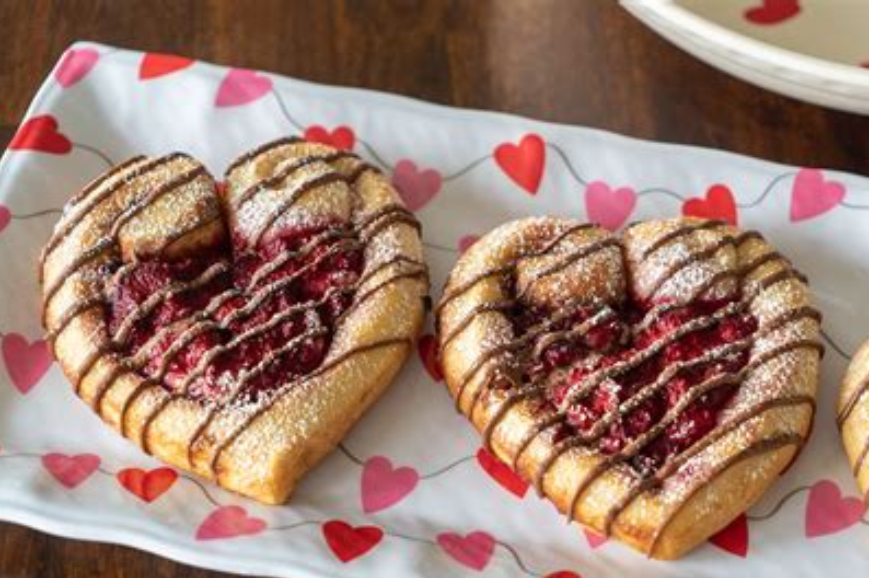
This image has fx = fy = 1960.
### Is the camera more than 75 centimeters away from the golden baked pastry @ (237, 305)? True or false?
false

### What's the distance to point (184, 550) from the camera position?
48.2 centimeters

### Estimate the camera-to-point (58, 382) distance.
52.0 centimeters

